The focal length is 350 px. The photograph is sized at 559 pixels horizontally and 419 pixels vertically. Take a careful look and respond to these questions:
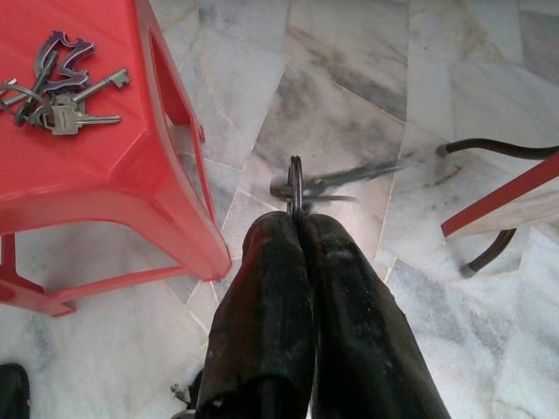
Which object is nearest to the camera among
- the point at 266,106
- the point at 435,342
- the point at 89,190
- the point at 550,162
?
the point at 89,190

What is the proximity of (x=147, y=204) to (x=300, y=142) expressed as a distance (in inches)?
20.84

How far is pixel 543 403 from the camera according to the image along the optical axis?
66.6 centimetres

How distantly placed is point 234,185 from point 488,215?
470 millimetres

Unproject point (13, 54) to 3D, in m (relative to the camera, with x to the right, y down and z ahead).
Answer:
(-0.206, -0.119, 0.272)

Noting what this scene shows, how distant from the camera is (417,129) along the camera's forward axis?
817mm

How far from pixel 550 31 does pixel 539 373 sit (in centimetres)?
86.4

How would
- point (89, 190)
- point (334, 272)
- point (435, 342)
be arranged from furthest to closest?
point (435, 342), point (89, 190), point (334, 272)

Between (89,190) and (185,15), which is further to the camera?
(185,15)

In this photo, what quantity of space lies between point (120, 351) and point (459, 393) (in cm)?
62.8

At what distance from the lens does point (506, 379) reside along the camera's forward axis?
0.67 meters

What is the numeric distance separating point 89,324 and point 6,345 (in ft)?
0.44

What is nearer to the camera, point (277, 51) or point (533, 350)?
point (533, 350)

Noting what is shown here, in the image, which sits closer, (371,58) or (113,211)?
(113,211)

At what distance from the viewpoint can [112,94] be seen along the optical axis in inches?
10.62

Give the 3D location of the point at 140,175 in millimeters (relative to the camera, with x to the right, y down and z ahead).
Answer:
(-106, -24, 269)

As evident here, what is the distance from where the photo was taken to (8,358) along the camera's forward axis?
0.59 metres

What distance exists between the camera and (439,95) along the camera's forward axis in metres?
0.85

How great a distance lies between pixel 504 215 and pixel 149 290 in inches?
22.54

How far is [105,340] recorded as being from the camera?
0.61m

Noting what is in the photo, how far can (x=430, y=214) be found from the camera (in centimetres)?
75.7

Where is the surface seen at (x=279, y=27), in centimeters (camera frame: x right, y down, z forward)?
(0.2, -44.5, 86.4)

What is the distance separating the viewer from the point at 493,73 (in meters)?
0.88
